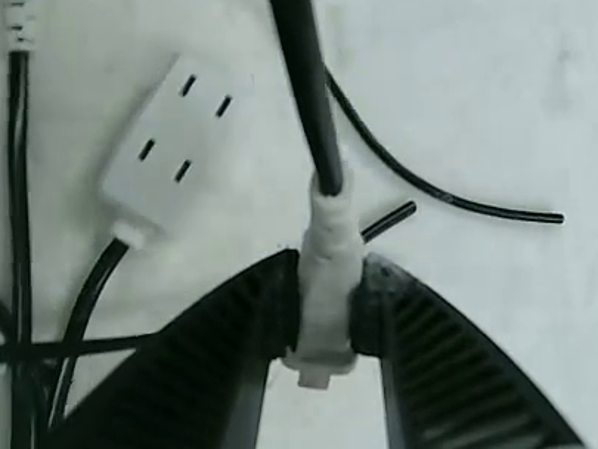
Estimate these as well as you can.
Check whether the distance from the camera to the held plug at <331, 234> is below 9.7 inches.
[A] Yes
[B] No
-> A
is the point at <505, 337> behind the point at <70, 432> depth-wise
[A] Yes
[B] No
-> A
How far away does the double socket block at <179, 148> sit from the point where this was shot?
[A] 2.2 inches
[B] 4.1 inches
[C] 7.8 inches
-> C
At what distance from the camera does the point at <346, 424> appear?
[A] 8.3 inches
[B] 3.9 inches
[C] 1.8 inches
-> A
For this image, determine the depth of the point at <247, 208>.
[A] 5.0 inches
[B] 8.5 inches
-> B
